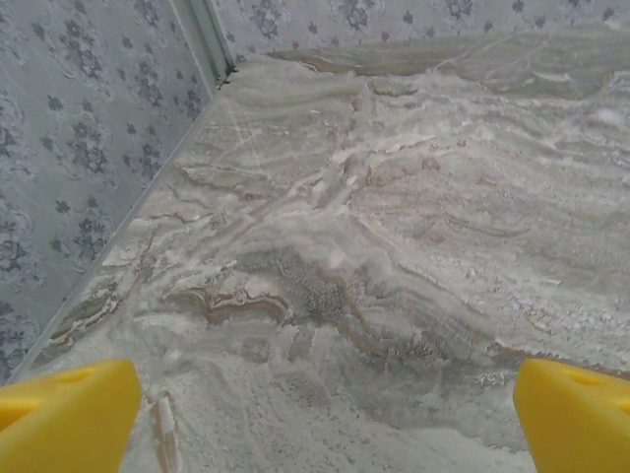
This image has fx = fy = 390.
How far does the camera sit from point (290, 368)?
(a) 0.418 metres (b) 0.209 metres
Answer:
(b) 0.209 metres
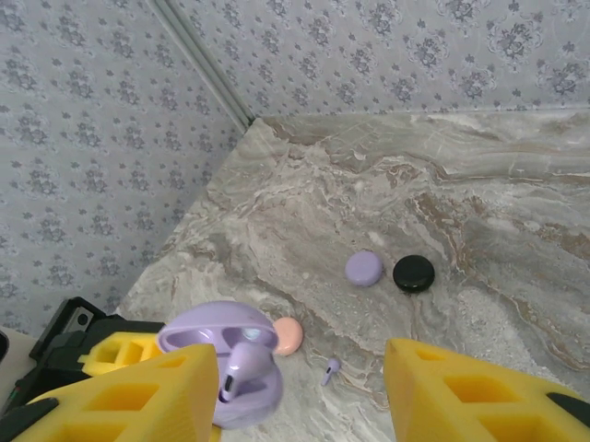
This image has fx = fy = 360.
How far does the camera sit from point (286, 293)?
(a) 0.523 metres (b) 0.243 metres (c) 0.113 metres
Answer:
(a) 0.523 metres
